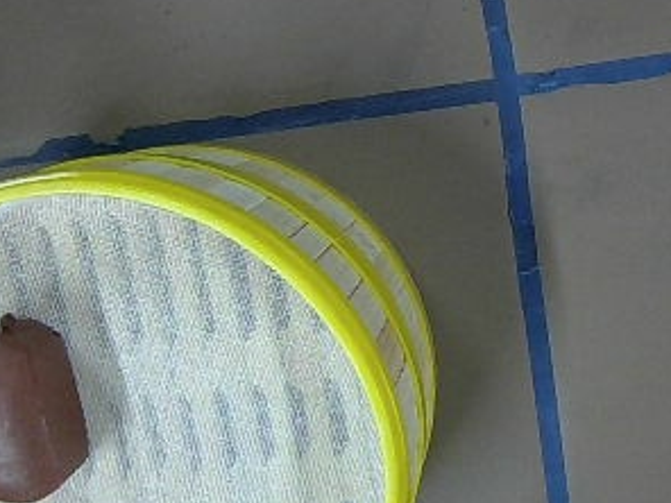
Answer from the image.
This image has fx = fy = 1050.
[request] How far does the spot at pixel [404, 452] lie from the point of view of this shot, in inches? Roughly is fine. Write numbers in words.
[reply] Fifteen inches.
[request] Determine the additional camera distance of the spot at pixel [597, 445] over the spot at pixel [368, 479]. [inches] Roughly is fine. Write numbers in words.
[reply] Three inches.
[request] What's farther from the viewpoint: the spot at pixel [257, 304] or the spot at pixel [413, 155]?
[reply] The spot at pixel [413, 155].
